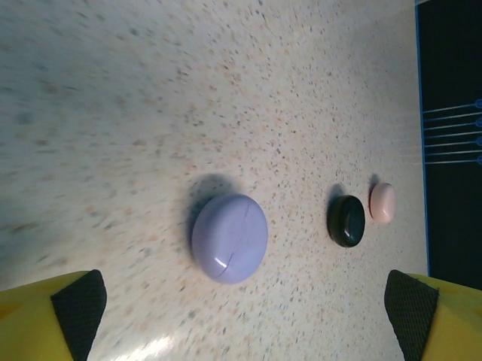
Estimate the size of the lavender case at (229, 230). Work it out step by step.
Real span ≈ 4.6 cm
Endpoints: (229, 195), (229, 283)
Span in pixels = 283 - 195 = 88 px
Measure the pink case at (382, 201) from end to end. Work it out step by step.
Real span ≈ 4.9 cm
Endpoints: (382, 183), (382, 223)
Span in pixels = 223 - 183 = 40 px
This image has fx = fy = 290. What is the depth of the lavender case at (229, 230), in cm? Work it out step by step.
Depth = focal length × real span / span in pixels = 290 × 4.6 / 88 = 15.2 cm
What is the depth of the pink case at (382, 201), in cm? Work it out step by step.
Depth = focal length × real span / span in pixels = 290 × 4.9 / 40 = 35.5 cm
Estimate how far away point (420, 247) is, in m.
0.538
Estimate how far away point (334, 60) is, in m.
0.293
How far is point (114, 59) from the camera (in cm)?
12.8
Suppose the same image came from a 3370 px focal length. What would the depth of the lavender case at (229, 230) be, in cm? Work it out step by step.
Depth = focal length × real span / span in pixels = 3370 × 4.6 / 88 = 176.2 cm
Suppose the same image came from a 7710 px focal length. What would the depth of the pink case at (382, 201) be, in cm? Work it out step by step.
Depth = focal length × real span / span in pixels = 7710 × 4.9 / 40 = 944.5 cm
